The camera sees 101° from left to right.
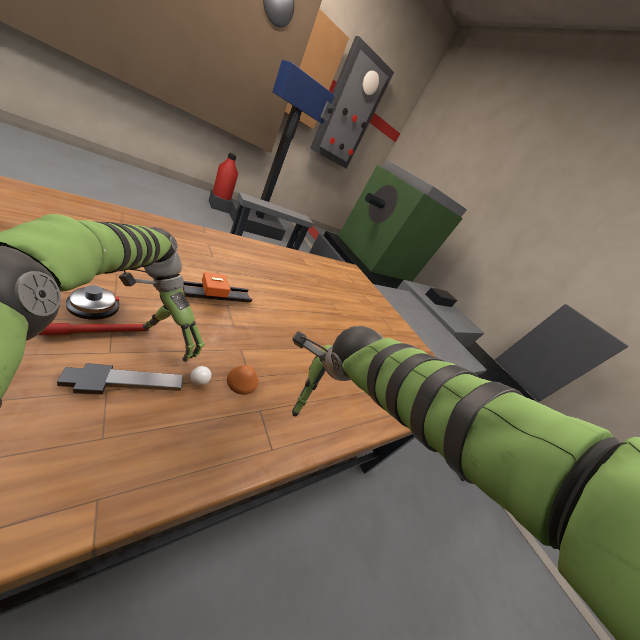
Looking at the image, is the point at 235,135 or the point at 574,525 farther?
the point at 235,135

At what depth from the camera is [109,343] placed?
2.154 ft

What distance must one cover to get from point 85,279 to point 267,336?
25.20 inches

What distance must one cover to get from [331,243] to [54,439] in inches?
133.33

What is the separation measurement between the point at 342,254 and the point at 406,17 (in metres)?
3.498

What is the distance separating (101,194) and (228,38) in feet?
7.450

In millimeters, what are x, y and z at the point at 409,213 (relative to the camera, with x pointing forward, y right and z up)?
(2825, 976, 1162)

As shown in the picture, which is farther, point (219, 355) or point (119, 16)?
point (119, 16)

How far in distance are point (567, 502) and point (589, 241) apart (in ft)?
12.740

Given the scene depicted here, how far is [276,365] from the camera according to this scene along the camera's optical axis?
2.832 feet

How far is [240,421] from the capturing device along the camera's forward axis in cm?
66.5

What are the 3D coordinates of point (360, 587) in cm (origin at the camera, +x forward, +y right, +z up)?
(124.2, 19.4, -128.3)

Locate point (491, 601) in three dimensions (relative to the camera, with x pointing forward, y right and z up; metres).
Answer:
(1.474, 0.976, -1.603)

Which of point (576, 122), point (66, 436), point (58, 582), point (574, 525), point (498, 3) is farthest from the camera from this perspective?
point (498, 3)

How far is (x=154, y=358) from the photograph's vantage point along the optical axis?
2.240 feet

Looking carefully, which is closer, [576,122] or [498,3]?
[576,122]

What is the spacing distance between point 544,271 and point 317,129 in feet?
12.447

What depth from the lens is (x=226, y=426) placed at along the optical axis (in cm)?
63.9

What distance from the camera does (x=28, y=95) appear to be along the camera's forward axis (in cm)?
275.0

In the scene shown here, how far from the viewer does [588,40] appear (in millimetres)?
2822

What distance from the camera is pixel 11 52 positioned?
253.2cm

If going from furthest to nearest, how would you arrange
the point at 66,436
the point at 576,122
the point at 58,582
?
the point at 576,122 → the point at 58,582 → the point at 66,436

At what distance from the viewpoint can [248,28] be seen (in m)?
2.947
